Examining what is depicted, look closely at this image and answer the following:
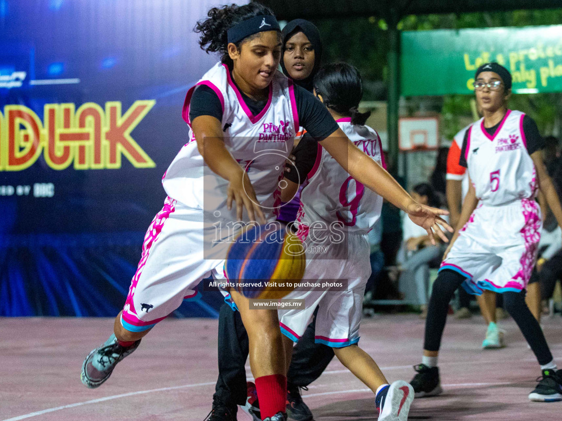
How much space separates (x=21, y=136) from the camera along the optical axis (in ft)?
37.2

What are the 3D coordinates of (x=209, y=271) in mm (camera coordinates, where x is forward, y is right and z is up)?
(4104, -326, -280)

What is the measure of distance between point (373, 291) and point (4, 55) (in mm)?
5558

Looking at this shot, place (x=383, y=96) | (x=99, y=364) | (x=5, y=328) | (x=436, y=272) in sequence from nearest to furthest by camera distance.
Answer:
(x=99, y=364) → (x=5, y=328) → (x=436, y=272) → (x=383, y=96)

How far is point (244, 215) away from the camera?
4.06 meters

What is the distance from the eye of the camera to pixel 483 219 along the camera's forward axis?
5.97 meters

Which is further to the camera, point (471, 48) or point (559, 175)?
point (471, 48)

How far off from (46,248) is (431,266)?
484cm

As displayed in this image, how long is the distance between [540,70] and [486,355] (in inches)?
258

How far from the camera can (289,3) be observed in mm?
14745

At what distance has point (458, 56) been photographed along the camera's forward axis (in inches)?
521

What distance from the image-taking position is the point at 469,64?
1321 centimetres

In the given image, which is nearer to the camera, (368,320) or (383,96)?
(368,320)

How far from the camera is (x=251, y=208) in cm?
355

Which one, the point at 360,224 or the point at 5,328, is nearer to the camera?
the point at 360,224

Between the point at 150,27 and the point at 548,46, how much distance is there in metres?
5.86

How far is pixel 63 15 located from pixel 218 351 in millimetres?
7685

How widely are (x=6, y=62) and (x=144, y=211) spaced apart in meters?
2.64

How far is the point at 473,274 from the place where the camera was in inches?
229

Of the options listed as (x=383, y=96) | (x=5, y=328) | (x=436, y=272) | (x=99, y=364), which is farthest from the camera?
(x=383, y=96)

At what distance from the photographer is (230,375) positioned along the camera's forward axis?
467 cm

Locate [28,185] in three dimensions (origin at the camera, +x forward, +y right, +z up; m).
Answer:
(11.32, -3.18, 0.31)

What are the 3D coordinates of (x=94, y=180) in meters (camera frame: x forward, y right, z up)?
(11.17, -2.32, 0.38)
